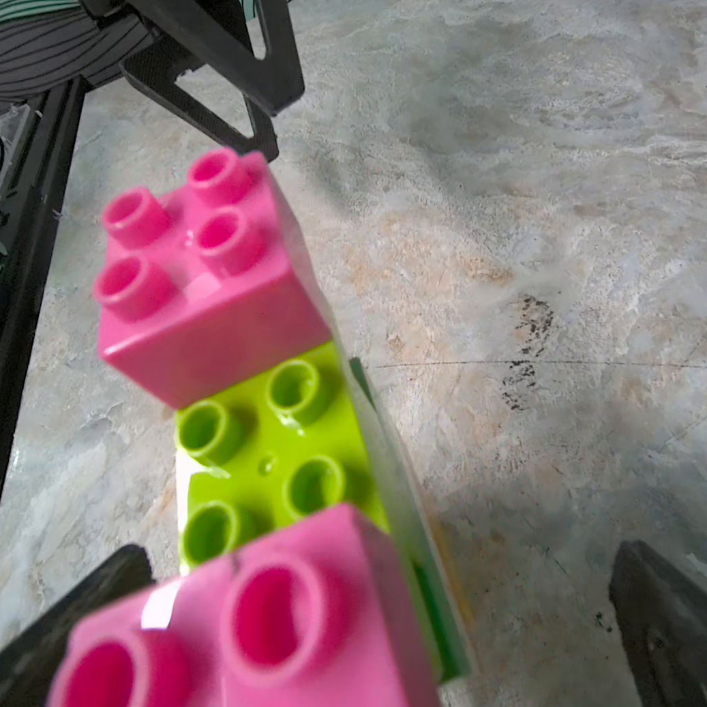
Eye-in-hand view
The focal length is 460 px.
(1) Tell me which way, left or right, the TCP should go for the lime green brick at [274, 438].
[a] left
[b] right
Solution: a
(2) Which way, up or down in the wrist camera picture, should the jaws move so they point straight at the lime green brick at [274, 438]?
[a] down
[b] up
Solution: b
(3) My fingers vs the pink brick at [333, 659]: how far apart, left to right, in millimeters? No need to be exact.
Solution: left by 4 mm
